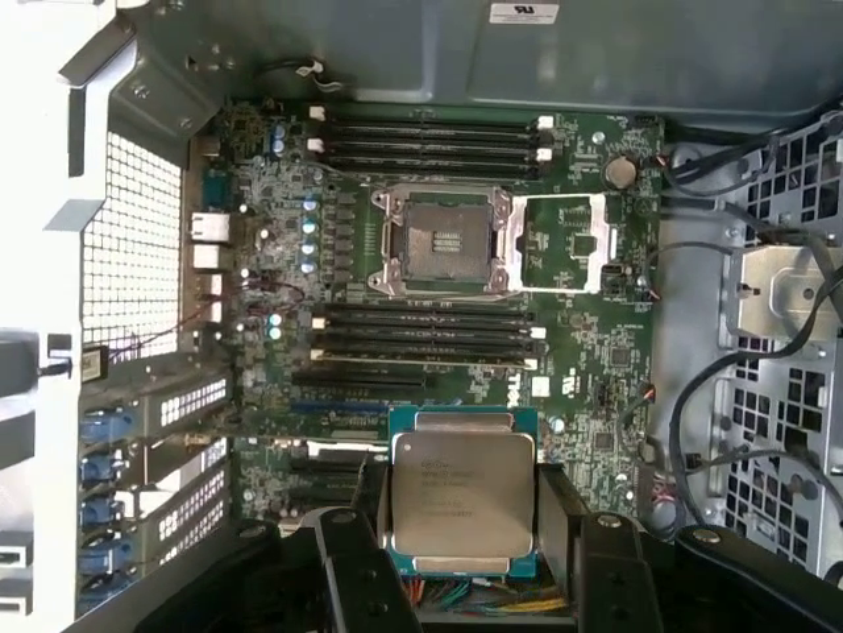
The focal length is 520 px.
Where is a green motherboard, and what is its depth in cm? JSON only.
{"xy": [435, 256], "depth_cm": 35.0}
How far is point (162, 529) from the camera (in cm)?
27.0
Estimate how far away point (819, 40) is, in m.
0.254
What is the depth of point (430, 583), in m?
0.338
